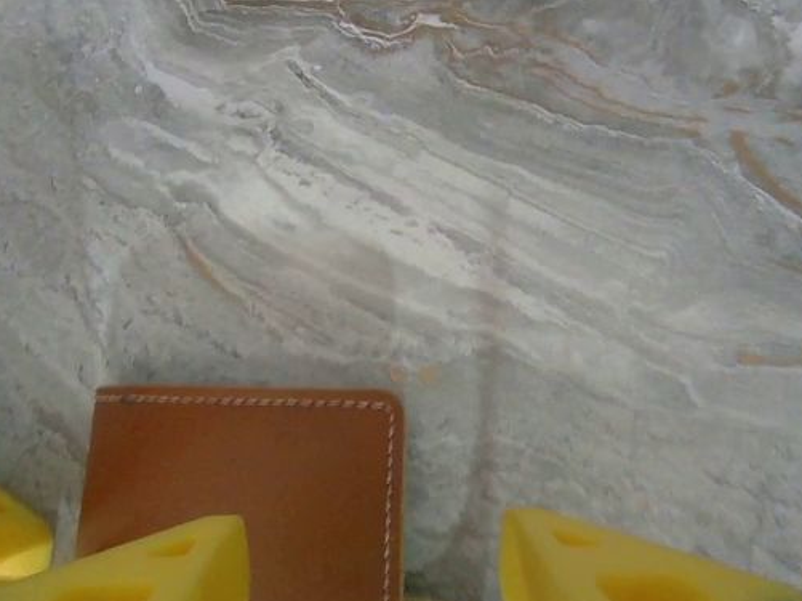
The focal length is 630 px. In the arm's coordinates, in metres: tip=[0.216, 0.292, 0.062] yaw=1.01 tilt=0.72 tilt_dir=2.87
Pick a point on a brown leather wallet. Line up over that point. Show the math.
Brown leather wallet: pixel (306, 463)
Where the gripper would land: (425, 515)
Gap right in the image ≈ -0.021 m
Gap up in the image ≈ 0.011 m
Image right, in the arm's axes = (cos(yaw), sin(yaw)) = (cos(1.01), sin(1.01)) = (0.532, 0.847)
Image up, in the arm's axes = (-sin(yaw), cos(yaw)) = (-0.847, 0.532)
Move = gap right × image right + gap up × image up = -0.021 × (0.532, 0.847) + 0.011 × (-0.847, 0.532) = (-0.020, -0.012) m
New position = tip + move = (0.216, 0.292) + (-0.020, -0.012) = (0.196, 0.280) m
Distance to move = √((-0.020)² + (-0.012)²) = 0.023 m
Lined up already (within 0.02 m)? 0.023 ≥ 0.02, so no
